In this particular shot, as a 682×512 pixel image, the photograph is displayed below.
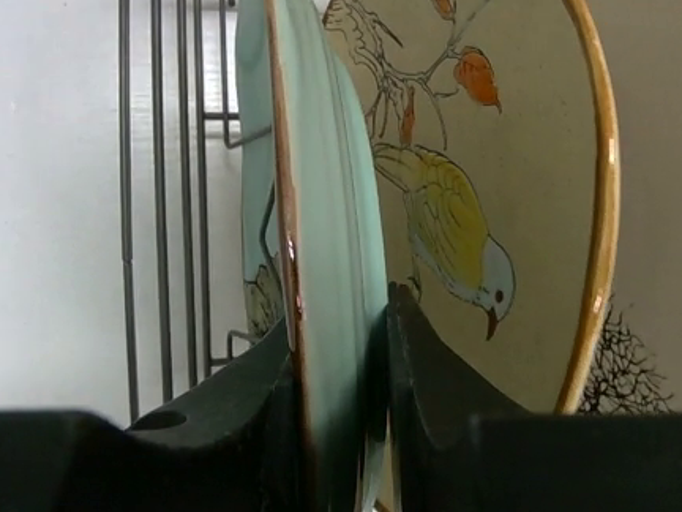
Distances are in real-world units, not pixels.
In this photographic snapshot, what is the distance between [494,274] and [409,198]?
0.040m

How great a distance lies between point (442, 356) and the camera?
0.098 meters

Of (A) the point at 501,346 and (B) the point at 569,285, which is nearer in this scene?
(B) the point at 569,285

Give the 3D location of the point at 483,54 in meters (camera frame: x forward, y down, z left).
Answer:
(0.146, -0.048, -0.034)

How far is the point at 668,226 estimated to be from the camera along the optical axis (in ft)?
0.547

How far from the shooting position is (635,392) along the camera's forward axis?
0.601 feet

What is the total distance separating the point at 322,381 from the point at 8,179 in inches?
9.20

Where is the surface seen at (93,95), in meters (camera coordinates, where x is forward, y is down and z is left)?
(0.286, -0.073, 0.112)

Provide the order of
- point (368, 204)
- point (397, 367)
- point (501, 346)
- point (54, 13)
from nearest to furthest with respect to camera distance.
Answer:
point (397, 367)
point (368, 204)
point (501, 346)
point (54, 13)

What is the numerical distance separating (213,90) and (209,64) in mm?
13

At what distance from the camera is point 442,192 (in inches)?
6.43

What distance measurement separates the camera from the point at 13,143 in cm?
27.9

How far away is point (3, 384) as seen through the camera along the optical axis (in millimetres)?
280

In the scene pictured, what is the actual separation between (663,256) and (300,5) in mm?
121

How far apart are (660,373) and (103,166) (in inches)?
9.49

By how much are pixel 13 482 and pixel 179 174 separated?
274 mm

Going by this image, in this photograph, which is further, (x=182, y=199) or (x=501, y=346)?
(x=182, y=199)

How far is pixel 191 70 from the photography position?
296 millimetres

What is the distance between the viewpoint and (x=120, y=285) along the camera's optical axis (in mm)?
290

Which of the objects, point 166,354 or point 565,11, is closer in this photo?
point 565,11

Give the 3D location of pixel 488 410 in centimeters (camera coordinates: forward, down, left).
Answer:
(7.8, 1.9, -1.8)

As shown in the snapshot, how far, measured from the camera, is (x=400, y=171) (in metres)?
0.180

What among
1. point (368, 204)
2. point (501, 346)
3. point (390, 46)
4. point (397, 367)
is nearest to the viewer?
point (397, 367)
